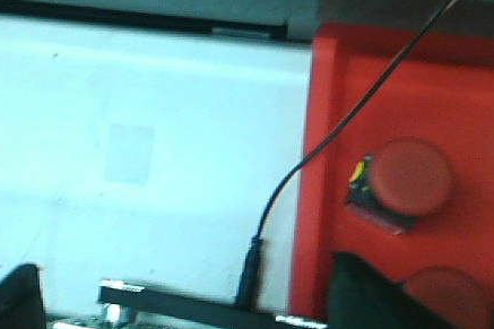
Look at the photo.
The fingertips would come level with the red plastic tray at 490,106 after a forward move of 8.9 in.
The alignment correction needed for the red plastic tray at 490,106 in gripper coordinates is 7.1 in to the right and 0.9 in down.
